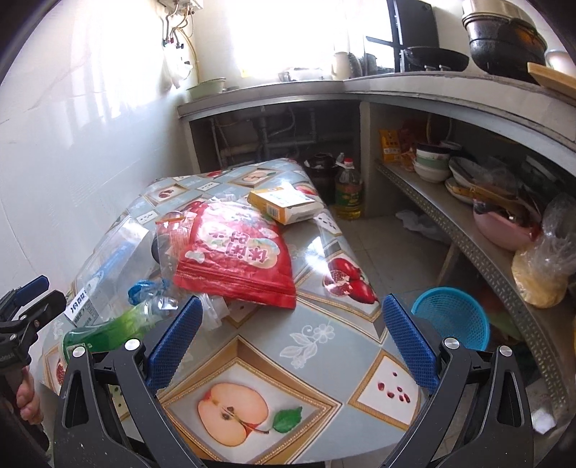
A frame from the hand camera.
(1) Could you figure out which of the blue basket located at x=450, y=317 and the counter located at x=432, y=90 is farther away?
Solution: The blue basket
(2) Is the oil bottle located at x=347, y=194's width under 7 cm? Reply YES or NO.
Solution: NO
(3) Please report the distance between the lens and the red snack bag located at x=238, y=256.
Solution: 25.4 cm
(4) How far is the counter located at x=432, y=90 away from the oil bottle located at x=347, y=194?
Solution: 78.8 cm
(5) Estimate depth: the oil bottle located at x=347, y=194.
Solution: 115.4 cm
